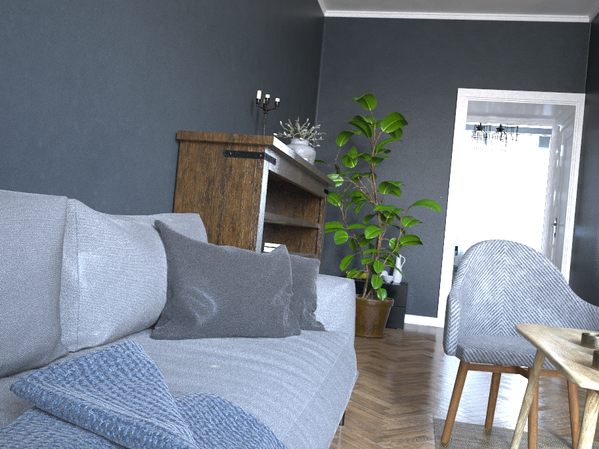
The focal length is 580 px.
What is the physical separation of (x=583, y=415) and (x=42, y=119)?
1.62 meters

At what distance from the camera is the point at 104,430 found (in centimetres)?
77

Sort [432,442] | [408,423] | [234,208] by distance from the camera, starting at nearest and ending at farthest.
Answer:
1. [432,442]
2. [408,423]
3. [234,208]

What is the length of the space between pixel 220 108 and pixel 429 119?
296 cm

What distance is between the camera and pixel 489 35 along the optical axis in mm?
5520

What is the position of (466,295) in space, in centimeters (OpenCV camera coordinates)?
(68, 29, 237)

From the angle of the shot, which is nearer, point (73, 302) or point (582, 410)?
point (73, 302)

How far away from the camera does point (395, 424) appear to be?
2411 mm

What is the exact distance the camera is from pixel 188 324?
1656 millimetres

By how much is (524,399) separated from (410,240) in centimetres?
284

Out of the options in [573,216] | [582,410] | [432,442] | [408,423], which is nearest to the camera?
[432,442]

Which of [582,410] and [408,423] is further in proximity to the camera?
[582,410]

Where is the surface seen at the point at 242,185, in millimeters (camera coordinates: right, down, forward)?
(-254, -175, 2611)

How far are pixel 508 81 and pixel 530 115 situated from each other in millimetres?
848

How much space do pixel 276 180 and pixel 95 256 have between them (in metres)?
2.88

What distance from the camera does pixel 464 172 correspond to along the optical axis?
9.93m

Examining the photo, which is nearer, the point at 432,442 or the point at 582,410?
the point at 432,442

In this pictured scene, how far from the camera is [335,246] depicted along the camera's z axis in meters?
5.75

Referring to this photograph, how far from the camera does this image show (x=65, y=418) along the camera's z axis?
2.63 ft

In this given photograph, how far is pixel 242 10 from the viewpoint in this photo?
3415 millimetres

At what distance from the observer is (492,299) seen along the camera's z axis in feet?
8.02

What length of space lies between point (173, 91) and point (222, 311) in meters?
1.29

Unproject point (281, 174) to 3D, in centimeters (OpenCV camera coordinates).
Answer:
(-9, -25, 292)
